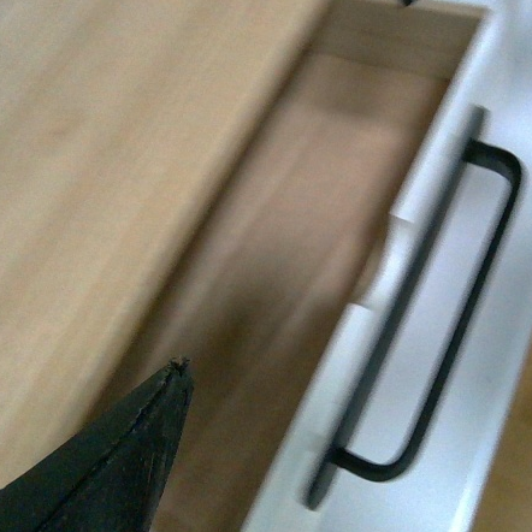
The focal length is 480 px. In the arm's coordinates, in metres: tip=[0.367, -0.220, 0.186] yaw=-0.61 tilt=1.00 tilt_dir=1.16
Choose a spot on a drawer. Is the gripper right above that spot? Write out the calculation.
Drawer: pixel (312, 230)
Going straight down, the gripper lands at: (410, 409)
Offset right in the picture ≈ -0.065 m
Offset up in the picture ≈ 0.121 m
Picture right, in the arm's axes = (cos(yaw), sin(yaw)) = (cos(-0.61), sin(-0.61)) = (0.820, -0.573)
Picture up, in the arm's axes = (-sin(yaw), cos(yaw)) = (0.573, 0.820)
Move = offset right * picture right + offset up * picture up = -0.065 * (0.820, -0.573) + 0.121 * (0.573, 0.820) = (0.016, 0.136) m
New position = tip + move = (0.367, -0.220) + (0.016, 0.136) = (0.383, -0.084) m
Distance to move = sqrt(0.016^2 + 0.136^2) = 0.137 m
Lined up (within 0.02 m)? 0.137 >= 0.02, so no
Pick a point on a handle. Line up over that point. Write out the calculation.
Handle: pixel (478, 154)
Going straight down, the gripper lands at: (410, 409)
Offset right in the picture ≈ 0.035 m
Offset up in the picture ≈ 0.133 m
Picture right, in the arm's axes = (cos(yaw), sin(yaw)) = (cos(-0.61), sin(-0.61)) = (0.820, -0.573)
Picture up, in the arm's axes = (-sin(yaw), cos(yaw)) = (0.573, 0.820)
Move = offset right * picture right + offset up * picture up = 0.035 * (0.820, -0.573) + 0.133 * (0.573, 0.820) = (0.105, 0.089) m
New position = tip + move = (0.367, -0.220) + (0.105, 0.089) = (0.472, -0.131) m
Distance to move = sqrt(0.105^2 + 0.089^2) = 0.138 m
Lined up already (within 0.02 m)? 0.138 >= 0.02, so no
